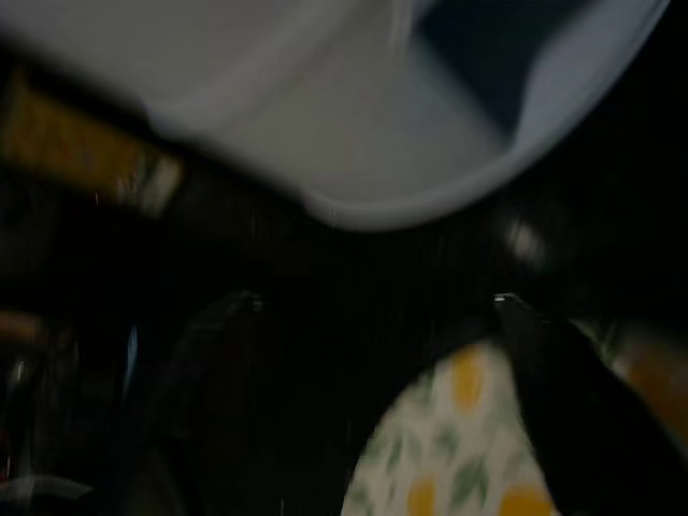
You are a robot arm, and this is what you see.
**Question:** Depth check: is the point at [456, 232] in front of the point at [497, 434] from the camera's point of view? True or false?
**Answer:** False

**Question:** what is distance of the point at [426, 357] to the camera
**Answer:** 0.192 m

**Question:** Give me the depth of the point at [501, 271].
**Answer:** 0.175 m

